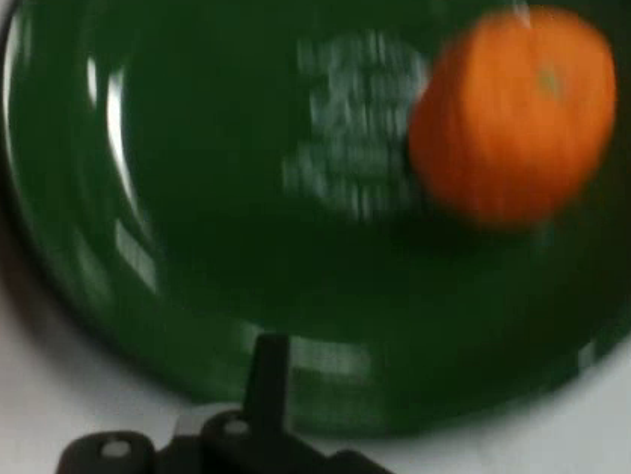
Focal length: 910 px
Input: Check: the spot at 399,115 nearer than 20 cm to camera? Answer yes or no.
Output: No
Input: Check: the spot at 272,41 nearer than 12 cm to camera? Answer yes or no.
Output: No
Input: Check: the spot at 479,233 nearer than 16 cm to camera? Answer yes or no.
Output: No
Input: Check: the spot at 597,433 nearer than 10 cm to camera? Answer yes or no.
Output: No
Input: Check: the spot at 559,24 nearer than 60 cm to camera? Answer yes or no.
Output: Yes
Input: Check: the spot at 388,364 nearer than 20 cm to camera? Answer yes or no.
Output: No
